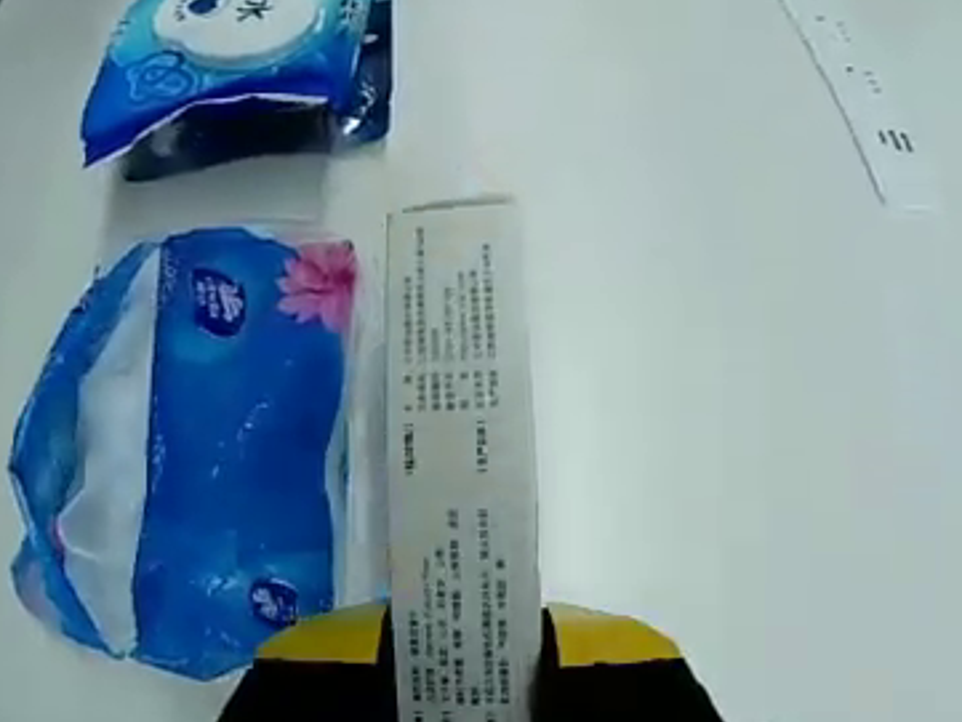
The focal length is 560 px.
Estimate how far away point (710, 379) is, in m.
0.179
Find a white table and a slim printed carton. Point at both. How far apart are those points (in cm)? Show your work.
White table: at (894, 451), depth ≈ 17.0 cm
Slim printed carton: at (465, 464), depth ≈ 10.1 cm
Gap across the image ≈ 16.6 cm
Depth gap = 17.0 - 10.1 = 6.9 cm
Straight-line distance = √(gap across the image² + depth gap²) = √(16.6² + 6.9²) = 18.0 cm
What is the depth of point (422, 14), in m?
0.229
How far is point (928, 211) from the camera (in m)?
0.201
